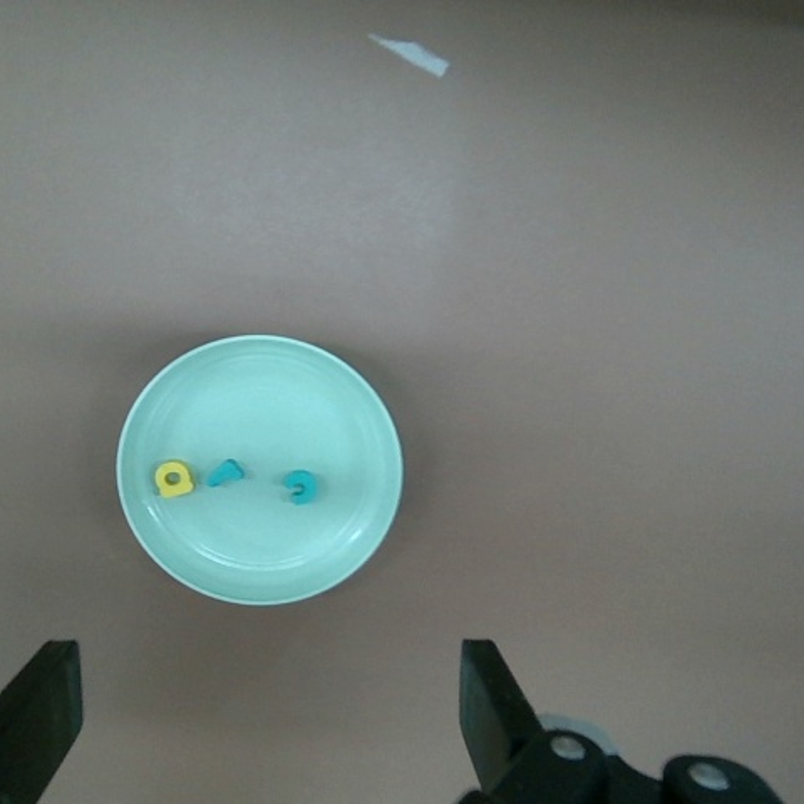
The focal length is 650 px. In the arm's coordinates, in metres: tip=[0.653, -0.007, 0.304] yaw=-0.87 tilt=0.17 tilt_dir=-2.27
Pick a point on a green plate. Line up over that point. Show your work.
Green plate: at (272, 402)
Where the gripper would land: (285, 390)
Gap right in the picture ≈ -0.010 m
Gap up in the picture ≈ -0.009 m
Picture right, in the arm's axes = (cos(yaw), sin(yaw)) = (cos(-0.87), sin(-0.87)) = (0.645, -0.764)
Picture up, in the arm's axes = (-sin(yaw), cos(yaw)) = (0.764, 0.645)
Move = gap right * picture right + gap up * picture up = -0.010 * (0.645, -0.764) + (-0.009) * (0.764, 0.645) = (-0.013, 0.002) m
Target = tip + move = (0.653, -0.007) + (-0.013, 0.002) = (0.640, -0.005) m
Distance to move = sqrt((-0.013)^2 + 0.002^2) = 0.013 m
Lined up to begin with (within 0.02 m)? 0.013 < 0.02, so yes
